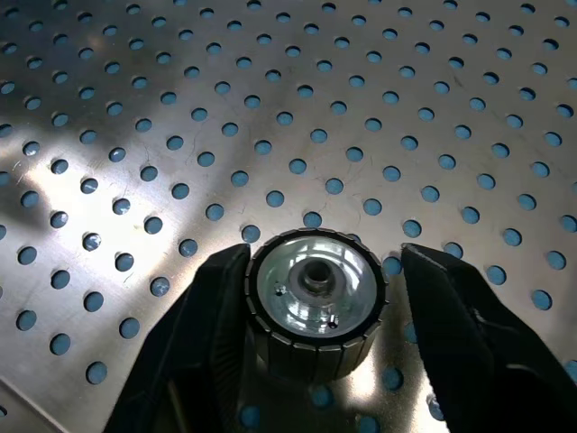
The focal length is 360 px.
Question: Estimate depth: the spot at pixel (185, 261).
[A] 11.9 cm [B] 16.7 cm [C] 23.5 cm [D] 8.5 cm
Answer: [A] 11.9 cm

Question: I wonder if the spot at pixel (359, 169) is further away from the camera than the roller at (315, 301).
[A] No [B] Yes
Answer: [B] Yes

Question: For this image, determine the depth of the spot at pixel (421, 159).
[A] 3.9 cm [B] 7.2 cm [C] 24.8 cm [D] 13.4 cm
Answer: [D] 13.4 cm

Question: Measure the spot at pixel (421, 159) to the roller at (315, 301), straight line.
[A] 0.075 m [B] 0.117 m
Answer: [A] 0.075 m

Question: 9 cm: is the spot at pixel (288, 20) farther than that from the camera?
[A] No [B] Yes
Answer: [B] Yes

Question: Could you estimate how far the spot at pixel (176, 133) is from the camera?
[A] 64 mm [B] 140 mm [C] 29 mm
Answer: [B] 140 mm

